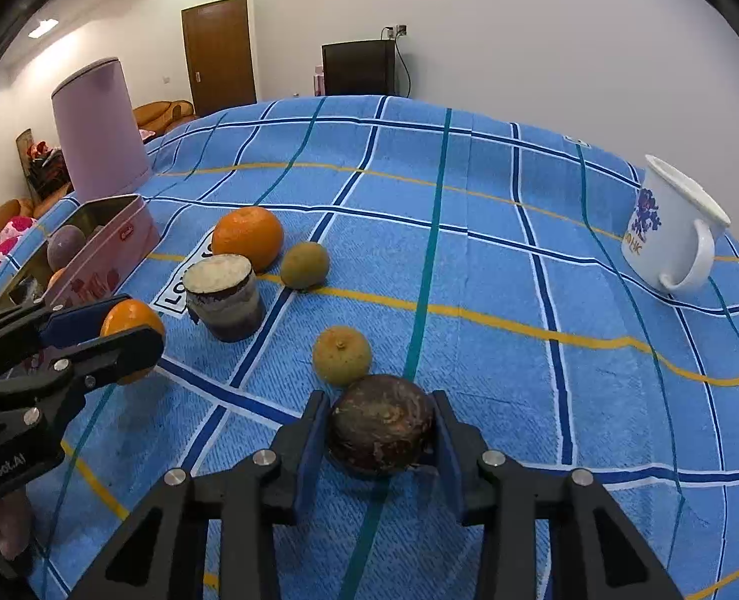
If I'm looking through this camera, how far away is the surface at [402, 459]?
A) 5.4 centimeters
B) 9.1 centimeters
B
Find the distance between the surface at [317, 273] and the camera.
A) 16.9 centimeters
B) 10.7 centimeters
A
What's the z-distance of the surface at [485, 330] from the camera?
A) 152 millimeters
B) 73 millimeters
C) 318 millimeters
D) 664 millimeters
A
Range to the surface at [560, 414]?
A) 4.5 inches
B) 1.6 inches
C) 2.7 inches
A
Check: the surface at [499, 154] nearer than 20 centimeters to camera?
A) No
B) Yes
A
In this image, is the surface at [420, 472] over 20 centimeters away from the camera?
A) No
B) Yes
A
